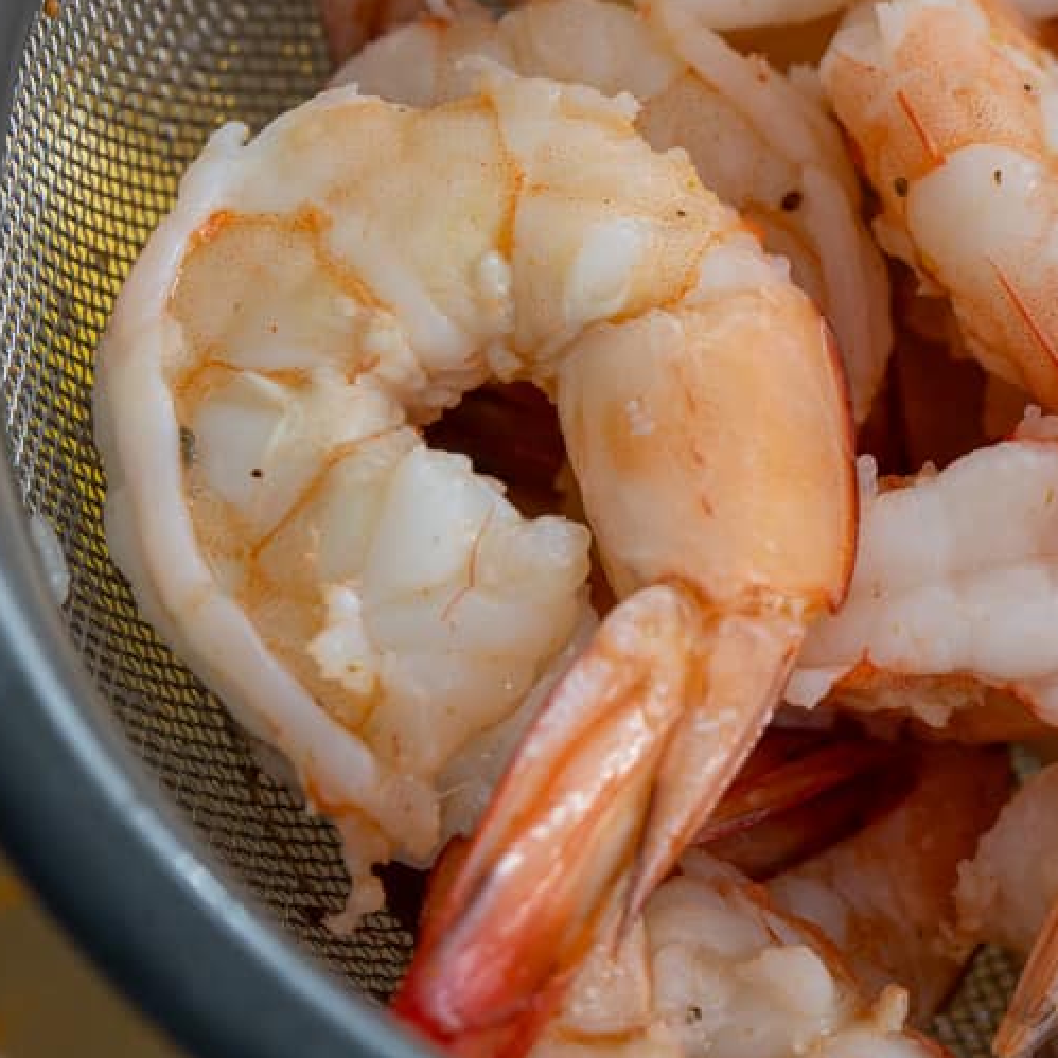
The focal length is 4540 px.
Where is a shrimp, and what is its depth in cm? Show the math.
Position in the image: (420, 537)
Edge pixels: (344, 87), (618, 904)
Apparent size = sqrt((618 - 344)^2 + (904 - 87)^2) = 862 px
Actual size: about 5.4 cm
Depth = focal length * actual size / apparent size = 4540 * 5.4 / 862 = 28.4 cm
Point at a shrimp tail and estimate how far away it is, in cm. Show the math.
Position in the image: (594, 804)
Edge pixels: (422, 1029), (741, 613)
Apparent size = sqrt((741 - 422)^2 + (1029 - 613)^2) = 524 px
Actual size: about 3.1 cm
Depth = focal length * actual size / apparent size = 4540 * 3.1 / 524 = 26.9 cm
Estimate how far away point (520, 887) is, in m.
0.27
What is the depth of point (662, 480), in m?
0.28
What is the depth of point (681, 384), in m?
0.28
